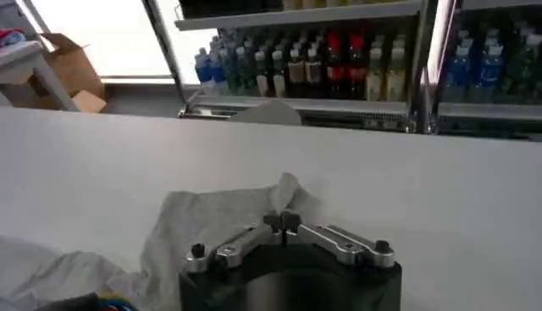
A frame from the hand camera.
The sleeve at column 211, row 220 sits 23.2 cm from the camera.
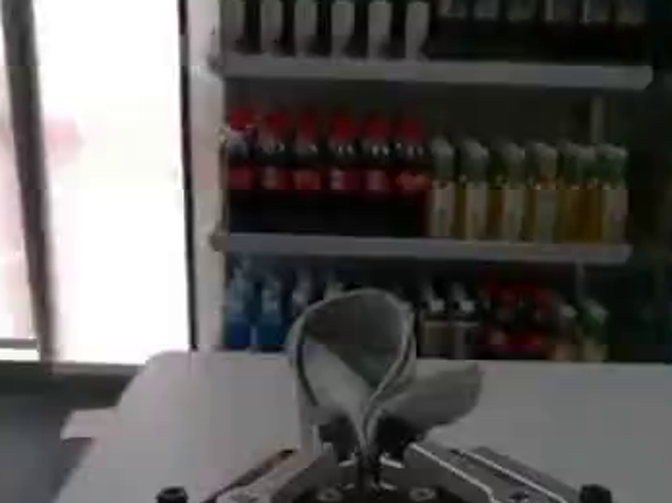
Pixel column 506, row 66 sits 129.3 cm from the camera.
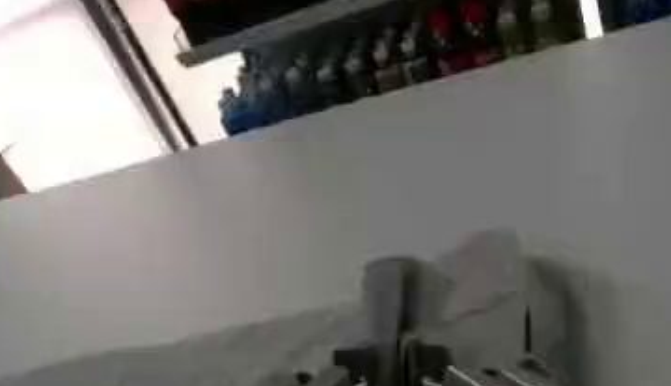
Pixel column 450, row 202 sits 42.5 cm from the camera.
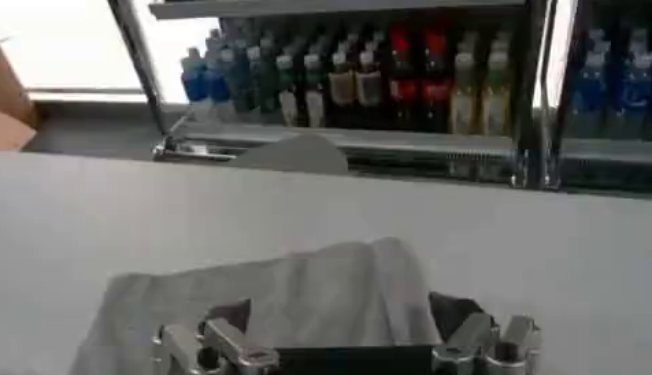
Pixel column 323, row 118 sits 117.6 cm from the camera.
